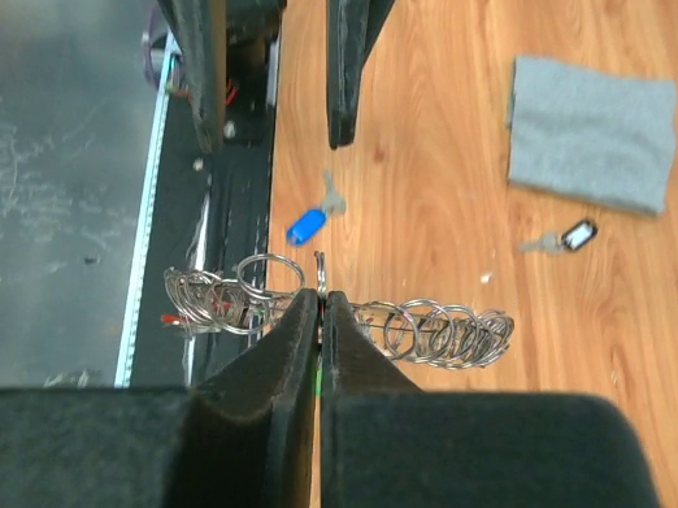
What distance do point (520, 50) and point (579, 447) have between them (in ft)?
2.201

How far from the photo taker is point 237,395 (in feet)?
0.247

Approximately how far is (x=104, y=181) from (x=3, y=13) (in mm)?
246

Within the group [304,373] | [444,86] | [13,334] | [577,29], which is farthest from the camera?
[577,29]

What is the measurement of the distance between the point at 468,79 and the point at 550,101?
9.7 cm

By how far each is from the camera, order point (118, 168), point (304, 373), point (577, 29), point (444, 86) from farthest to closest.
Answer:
point (577, 29) > point (444, 86) > point (118, 168) > point (304, 373)

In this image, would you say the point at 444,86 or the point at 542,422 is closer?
the point at 542,422

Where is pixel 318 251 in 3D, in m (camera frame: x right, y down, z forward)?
(-0.020, -0.003, 0.517)

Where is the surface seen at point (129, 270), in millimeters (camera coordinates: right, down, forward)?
(-204, 16, 494)

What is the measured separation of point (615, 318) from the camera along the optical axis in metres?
0.523

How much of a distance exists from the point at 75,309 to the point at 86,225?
84mm

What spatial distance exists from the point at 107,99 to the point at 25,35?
126 millimetres

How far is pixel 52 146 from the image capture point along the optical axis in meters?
0.522

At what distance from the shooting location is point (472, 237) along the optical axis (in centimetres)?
53.6

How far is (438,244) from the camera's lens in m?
0.530

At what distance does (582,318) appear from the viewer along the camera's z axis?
52.0cm

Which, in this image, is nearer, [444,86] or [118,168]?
[118,168]

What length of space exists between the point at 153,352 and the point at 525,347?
361 millimetres

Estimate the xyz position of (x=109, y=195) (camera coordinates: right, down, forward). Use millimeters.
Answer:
(-233, -60, 513)

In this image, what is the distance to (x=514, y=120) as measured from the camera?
562mm

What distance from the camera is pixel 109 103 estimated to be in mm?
542

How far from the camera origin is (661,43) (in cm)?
63.3
